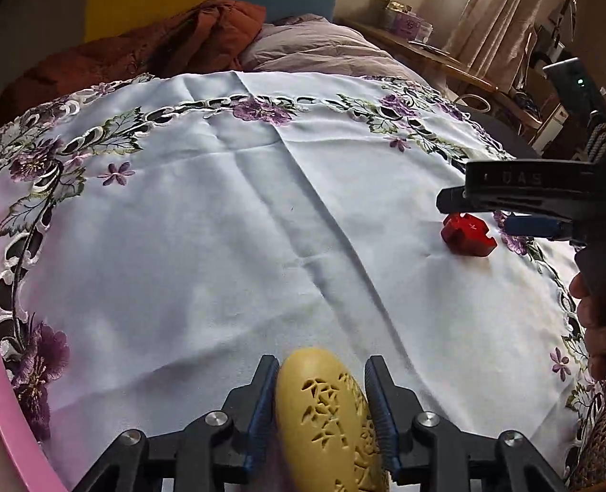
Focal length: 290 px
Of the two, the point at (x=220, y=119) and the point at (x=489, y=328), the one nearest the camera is the point at (x=489, y=328).
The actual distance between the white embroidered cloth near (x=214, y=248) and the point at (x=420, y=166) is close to 21.7 cm.
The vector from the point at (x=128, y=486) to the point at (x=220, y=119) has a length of 26.9 cm.
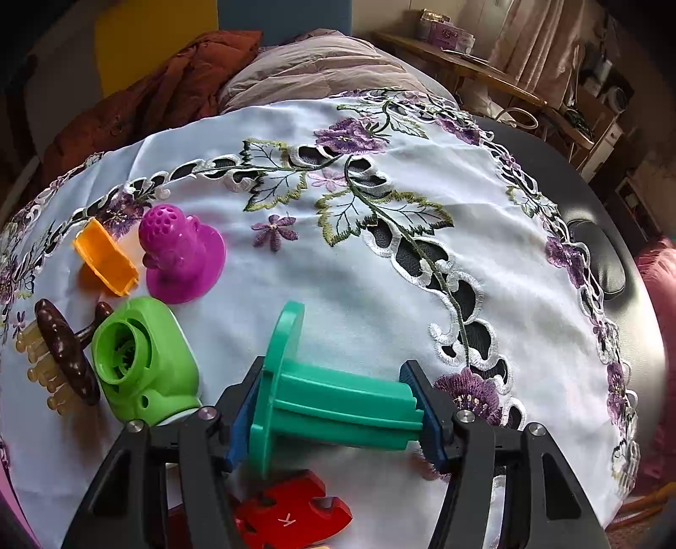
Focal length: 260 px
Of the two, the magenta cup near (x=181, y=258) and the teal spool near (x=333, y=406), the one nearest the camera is the teal spool.
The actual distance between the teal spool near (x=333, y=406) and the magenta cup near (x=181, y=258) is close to 10.4 cm.
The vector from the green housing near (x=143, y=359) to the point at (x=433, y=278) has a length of 15.2 cm.
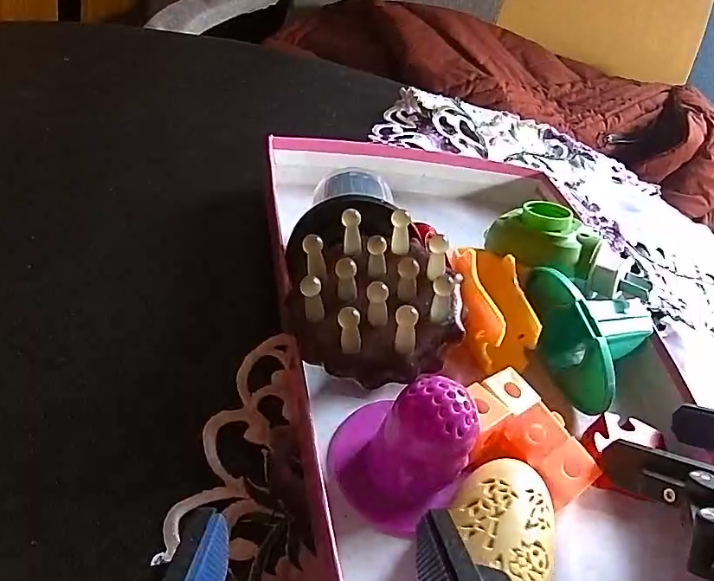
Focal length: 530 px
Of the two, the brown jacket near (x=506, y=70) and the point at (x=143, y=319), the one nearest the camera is the point at (x=143, y=319).
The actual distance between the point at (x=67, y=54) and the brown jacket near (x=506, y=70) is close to 57.5 cm.
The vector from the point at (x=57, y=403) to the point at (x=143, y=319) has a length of 5.5 cm.
